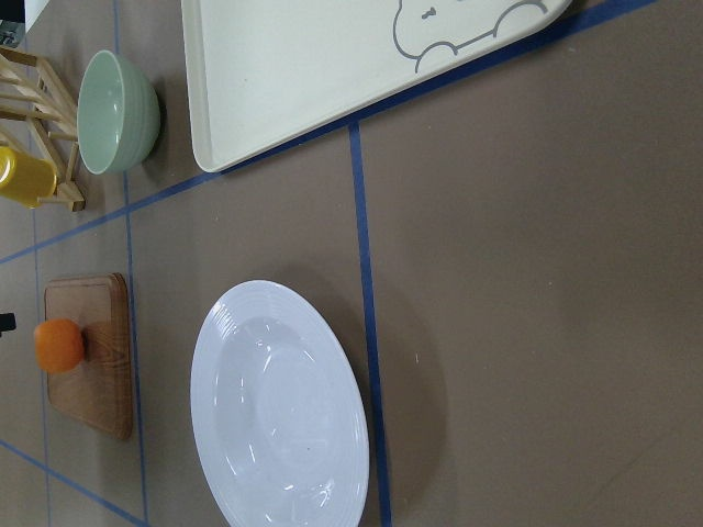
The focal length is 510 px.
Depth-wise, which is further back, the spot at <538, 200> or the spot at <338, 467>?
the spot at <338, 467>
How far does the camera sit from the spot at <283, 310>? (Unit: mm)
384 millimeters
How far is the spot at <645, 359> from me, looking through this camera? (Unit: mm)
246 millimeters
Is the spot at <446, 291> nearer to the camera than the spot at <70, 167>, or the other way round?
the spot at <446, 291>
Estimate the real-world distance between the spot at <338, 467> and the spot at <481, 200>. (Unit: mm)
211 millimeters
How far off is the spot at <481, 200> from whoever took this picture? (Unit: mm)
304 millimeters
